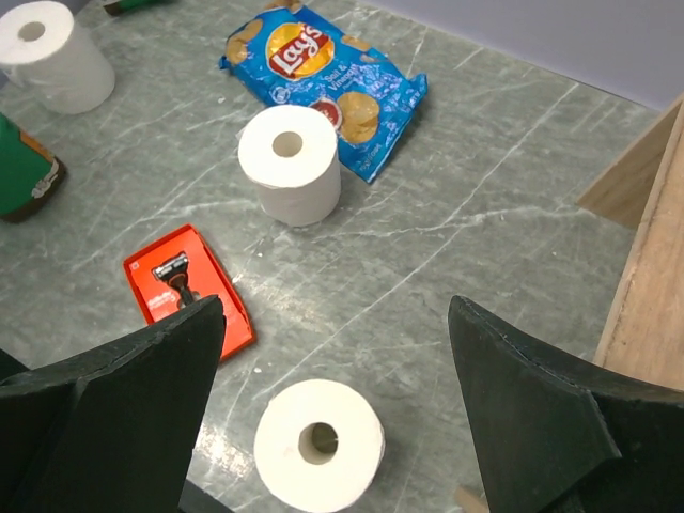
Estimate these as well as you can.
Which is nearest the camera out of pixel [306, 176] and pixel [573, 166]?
In the comparison between pixel [306, 176] and pixel [573, 166], the closer to the camera is pixel [306, 176].

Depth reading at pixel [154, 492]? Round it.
In this image, the depth of pixel [154, 492] is roughly 10 centimetres.

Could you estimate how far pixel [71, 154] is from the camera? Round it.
The estimated depth of pixel [71, 154] from the camera is 60 centimetres.

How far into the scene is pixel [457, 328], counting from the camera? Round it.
Seen from the camera, pixel [457, 328] lies at a depth of 14 centimetres.

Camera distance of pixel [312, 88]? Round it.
The range from the camera to pixel [312, 88] is 58 centimetres.

